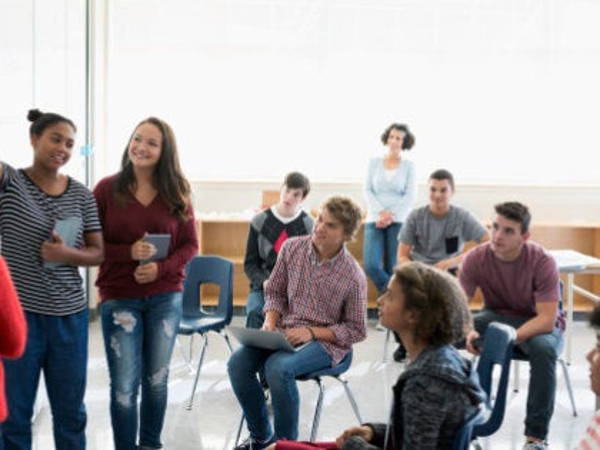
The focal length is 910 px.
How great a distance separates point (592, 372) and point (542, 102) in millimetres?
6269

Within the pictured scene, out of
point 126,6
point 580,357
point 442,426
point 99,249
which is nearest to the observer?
point 442,426

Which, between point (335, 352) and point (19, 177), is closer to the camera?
point (19, 177)

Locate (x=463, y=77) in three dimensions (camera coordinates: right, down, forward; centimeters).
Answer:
(142, -128, 793)

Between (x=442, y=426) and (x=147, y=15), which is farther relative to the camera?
(x=147, y=15)

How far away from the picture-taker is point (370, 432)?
2624 millimetres

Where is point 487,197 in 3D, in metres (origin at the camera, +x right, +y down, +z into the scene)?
(1.59, -0.23, 7.76)

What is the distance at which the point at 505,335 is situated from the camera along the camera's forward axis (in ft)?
10.7

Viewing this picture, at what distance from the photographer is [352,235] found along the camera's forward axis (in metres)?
3.83

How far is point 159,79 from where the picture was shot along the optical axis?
7.69 metres

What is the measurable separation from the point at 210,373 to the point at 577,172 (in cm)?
414

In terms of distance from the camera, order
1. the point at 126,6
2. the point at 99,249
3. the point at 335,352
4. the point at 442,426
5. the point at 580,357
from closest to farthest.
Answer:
the point at 442,426, the point at 99,249, the point at 335,352, the point at 580,357, the point at 126,6

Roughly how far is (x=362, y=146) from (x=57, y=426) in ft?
16.8

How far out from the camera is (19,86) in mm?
3874

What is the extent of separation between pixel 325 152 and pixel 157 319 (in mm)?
4613

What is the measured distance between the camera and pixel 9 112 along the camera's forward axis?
369cm

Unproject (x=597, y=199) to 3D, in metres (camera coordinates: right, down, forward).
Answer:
(2.54, -0.22, 7.85)

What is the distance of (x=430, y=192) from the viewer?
5.46 metres

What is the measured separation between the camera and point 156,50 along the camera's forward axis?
7677 millimetres

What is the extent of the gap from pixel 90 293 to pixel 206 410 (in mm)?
2444

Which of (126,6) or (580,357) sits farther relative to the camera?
(126,6)

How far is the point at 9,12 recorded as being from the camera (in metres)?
3.67

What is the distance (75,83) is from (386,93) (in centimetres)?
303
